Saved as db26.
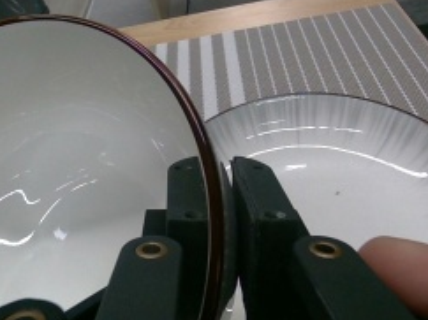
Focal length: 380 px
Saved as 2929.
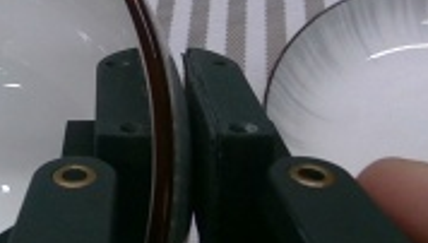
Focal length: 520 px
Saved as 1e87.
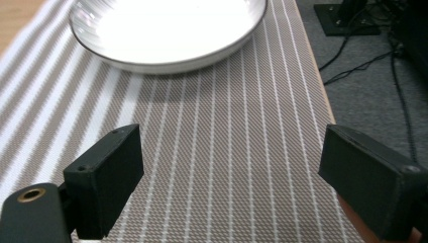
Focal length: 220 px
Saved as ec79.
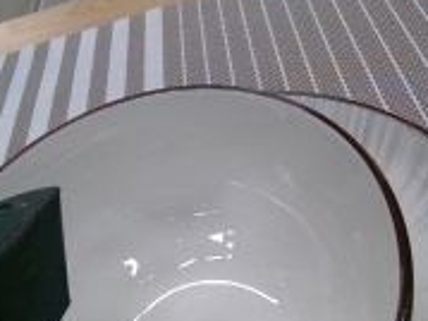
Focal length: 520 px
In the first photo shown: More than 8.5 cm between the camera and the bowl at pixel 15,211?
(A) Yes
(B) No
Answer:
A
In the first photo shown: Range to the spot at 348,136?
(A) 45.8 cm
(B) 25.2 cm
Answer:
B
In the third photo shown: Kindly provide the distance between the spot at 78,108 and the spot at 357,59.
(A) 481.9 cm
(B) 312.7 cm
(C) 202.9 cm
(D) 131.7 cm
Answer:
D
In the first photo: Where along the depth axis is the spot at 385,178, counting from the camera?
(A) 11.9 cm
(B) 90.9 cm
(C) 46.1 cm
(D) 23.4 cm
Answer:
D
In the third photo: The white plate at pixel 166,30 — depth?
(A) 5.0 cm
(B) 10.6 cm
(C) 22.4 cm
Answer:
C
